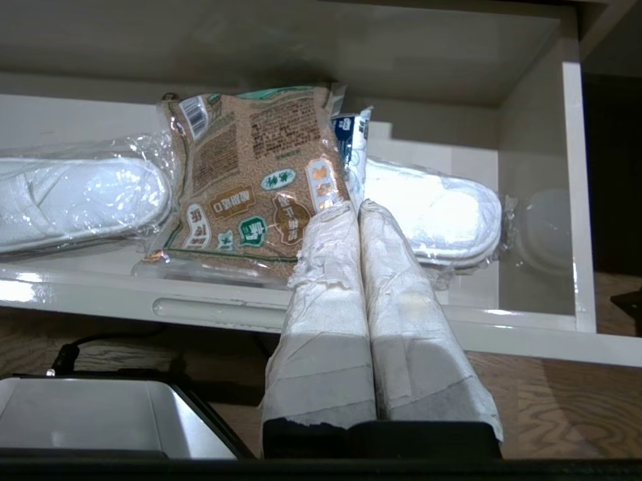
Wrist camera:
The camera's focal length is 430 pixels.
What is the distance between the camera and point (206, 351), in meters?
0.841

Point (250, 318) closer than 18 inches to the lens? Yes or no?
Yes.

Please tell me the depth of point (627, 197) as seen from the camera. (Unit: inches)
36.6

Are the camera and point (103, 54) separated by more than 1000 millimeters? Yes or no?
No.

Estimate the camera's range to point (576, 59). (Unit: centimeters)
37.2

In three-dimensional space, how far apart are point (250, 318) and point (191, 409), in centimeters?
35.7

